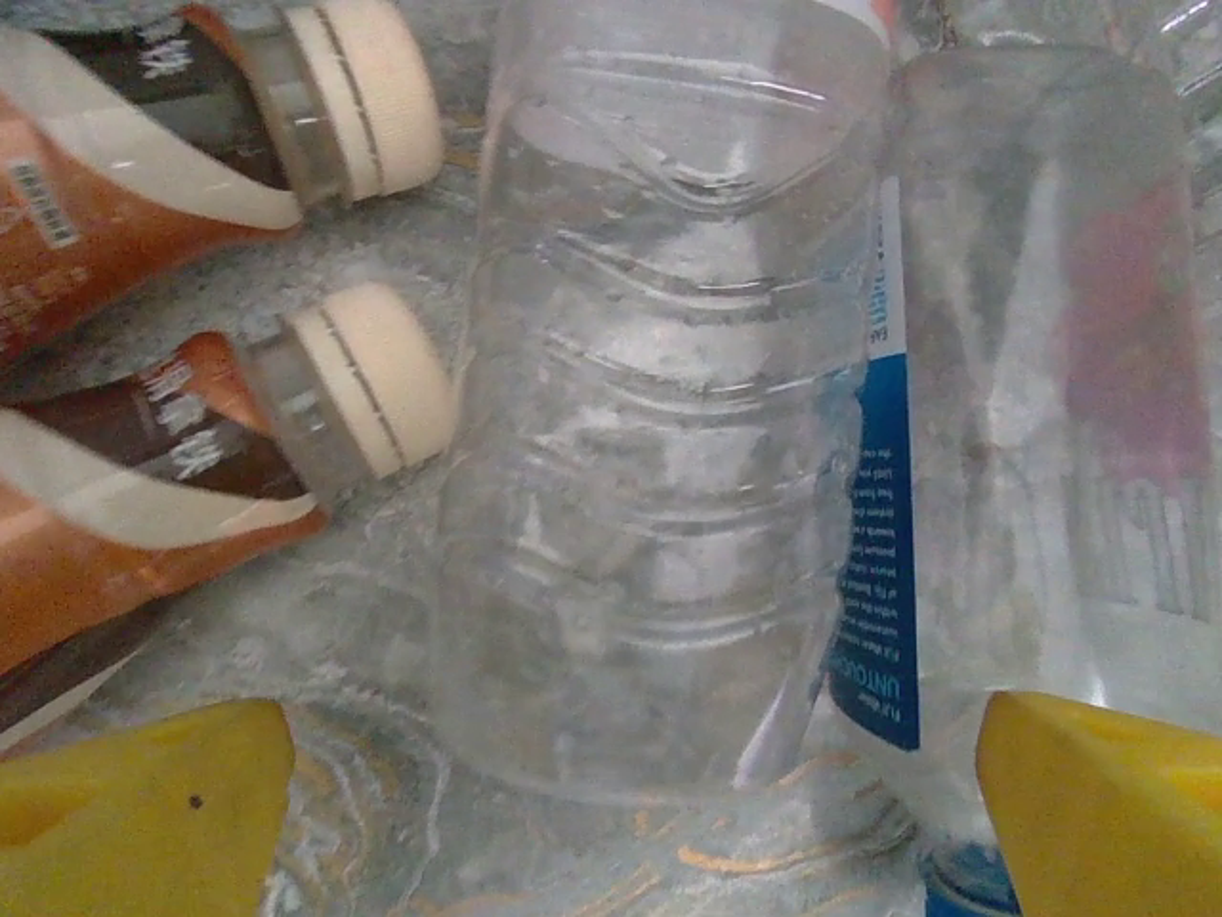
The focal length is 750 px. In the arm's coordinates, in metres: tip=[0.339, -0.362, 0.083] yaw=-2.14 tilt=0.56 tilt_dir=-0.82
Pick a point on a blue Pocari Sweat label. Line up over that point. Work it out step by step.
Blue Pocari Sweat label: pixel (871, 660)
Spot straight below the gripper: (585, 661)
Gap right in the picture ≈ 0.044 m
Gap up in the picture ≈ 0.005 m
Picture right, in the arm's axes = (cos(yaw), sin(yaw)) = (cos(-2.14), sin(-2.14)) = (-0.539, -0.842)
Picture up, in the arm's axes = (-sin(yaw), cos(yaw)) = (0.842, -0.539)
Move = gap right × picture right + gap up × picture up = 0.044 × (-0.539, -0.842) + 0.005 × (0.842, -0.539) = (-0.020, -0.040) m
Target = tip + move = (0.339, -0.362) + (-0.020, -0.040) = (0.319, -0.402) m
Length of the move = √((-0.020)² + (-0.040)²) = 0.045 m
Lined up before the move (within 0.02 m)? 0.045 ≥ 0.02, so no
